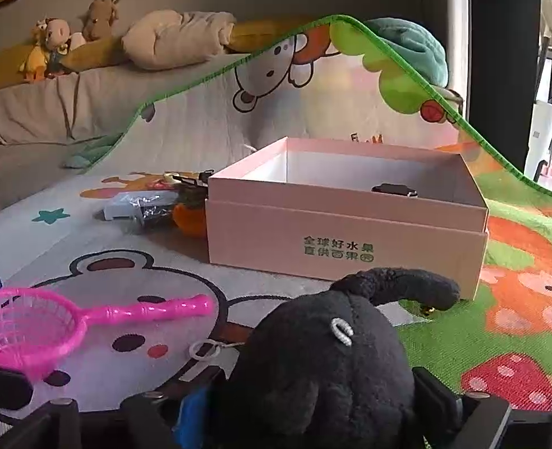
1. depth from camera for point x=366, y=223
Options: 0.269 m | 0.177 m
0.269 m
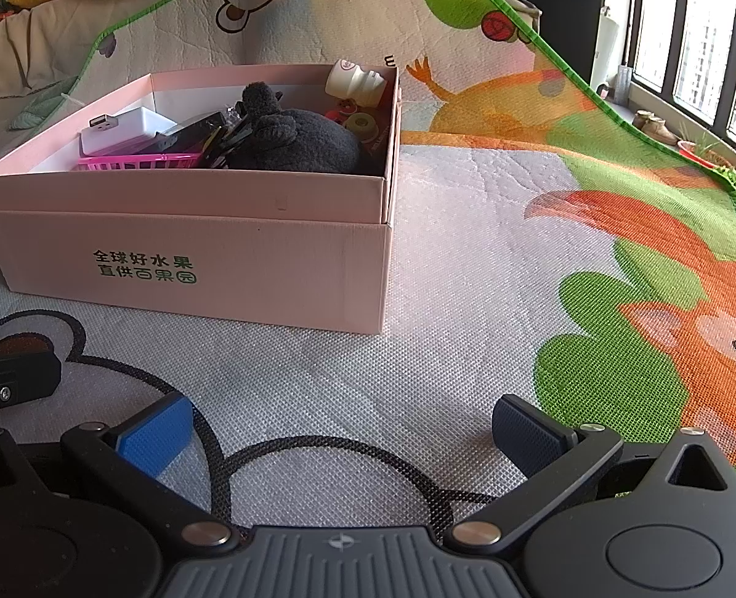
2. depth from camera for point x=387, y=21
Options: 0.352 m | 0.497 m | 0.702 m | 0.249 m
0.497 m
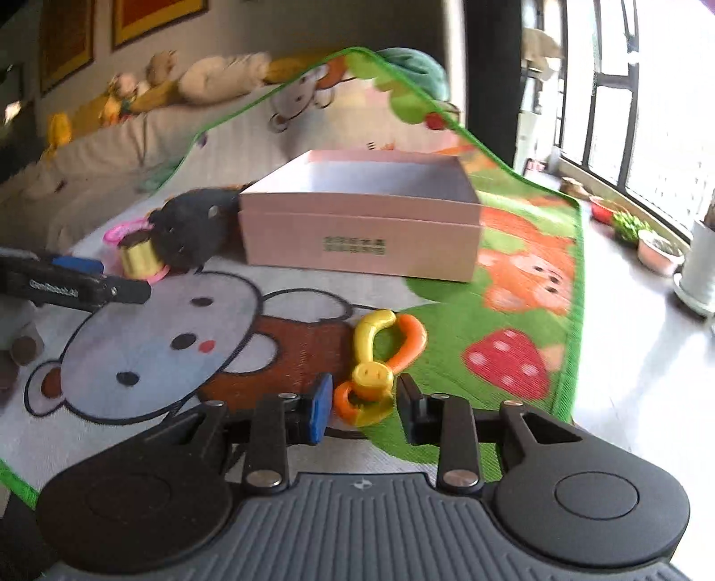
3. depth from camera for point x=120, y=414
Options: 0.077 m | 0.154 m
0.154 m
